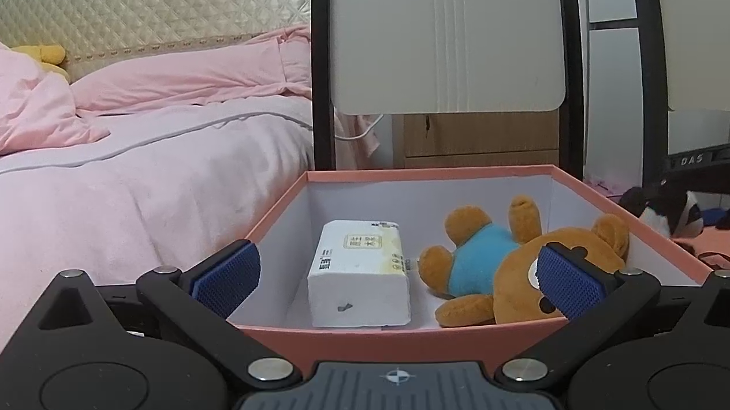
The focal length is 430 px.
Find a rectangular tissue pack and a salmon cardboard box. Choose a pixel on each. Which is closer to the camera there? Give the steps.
Rectangular tissue pack: at (361, 274), depth ~ 35.3 cm
Salmon cardboard box: at (651, 238), depth ~ 27.8 cm
Depths: 27.8 < 35.3
Closer to the camera: salmon cardboard box
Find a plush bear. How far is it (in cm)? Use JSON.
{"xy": [494, 268], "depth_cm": 37.7}
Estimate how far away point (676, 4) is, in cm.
50.7
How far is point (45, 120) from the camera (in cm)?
47.8
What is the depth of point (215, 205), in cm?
29.4
